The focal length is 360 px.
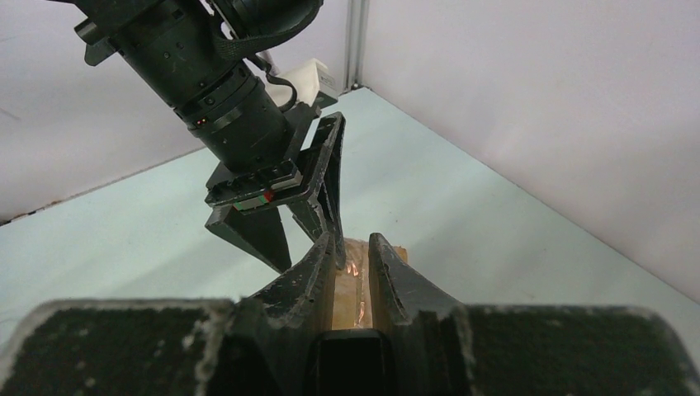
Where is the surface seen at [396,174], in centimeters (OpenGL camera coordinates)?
(7.5, 4.2, -61.8)

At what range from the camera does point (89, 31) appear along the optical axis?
170mm

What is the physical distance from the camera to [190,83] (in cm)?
20.5

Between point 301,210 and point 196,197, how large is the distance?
36.9 centimetres

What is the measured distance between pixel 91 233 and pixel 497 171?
657 mm

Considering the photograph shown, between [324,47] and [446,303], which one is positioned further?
[324,47]

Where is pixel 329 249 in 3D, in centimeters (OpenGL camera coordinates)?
(-0.8, -1.8, -12.3)

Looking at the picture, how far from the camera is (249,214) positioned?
0.271 meters

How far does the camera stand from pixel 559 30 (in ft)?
1.574

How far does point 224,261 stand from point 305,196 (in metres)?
0.291

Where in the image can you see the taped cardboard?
(355, 285)

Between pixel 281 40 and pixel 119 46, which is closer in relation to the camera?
pixel 119 46

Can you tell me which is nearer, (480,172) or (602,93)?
(602,93)

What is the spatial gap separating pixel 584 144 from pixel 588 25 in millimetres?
163

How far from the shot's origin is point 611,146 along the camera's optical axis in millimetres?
492

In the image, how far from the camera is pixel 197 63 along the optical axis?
0.201 metres

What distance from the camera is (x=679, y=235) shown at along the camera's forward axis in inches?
18.74

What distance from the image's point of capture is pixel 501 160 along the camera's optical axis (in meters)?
0.639
